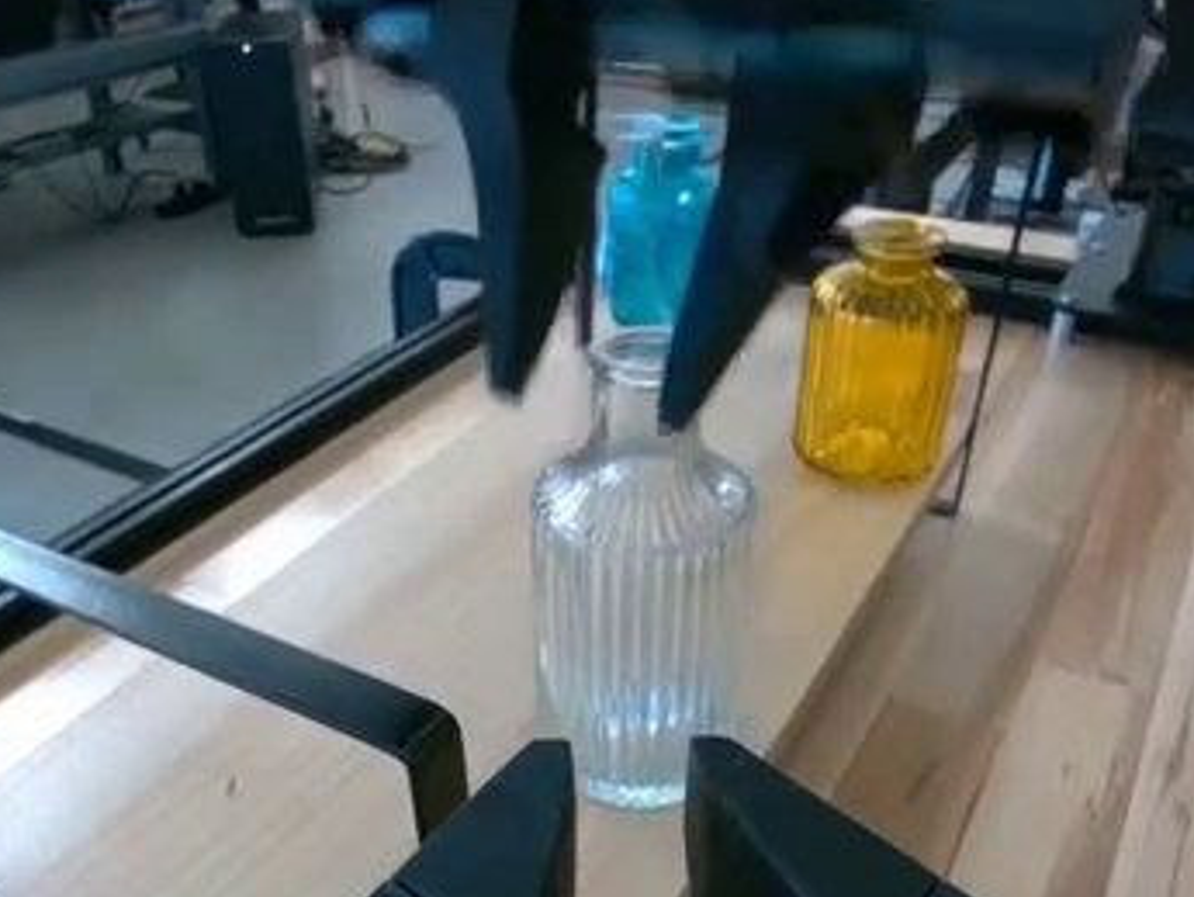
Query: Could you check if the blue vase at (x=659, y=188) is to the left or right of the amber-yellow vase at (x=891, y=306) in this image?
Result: left
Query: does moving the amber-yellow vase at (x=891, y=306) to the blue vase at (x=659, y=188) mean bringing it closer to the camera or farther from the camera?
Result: farther
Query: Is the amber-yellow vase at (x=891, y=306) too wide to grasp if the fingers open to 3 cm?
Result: yes
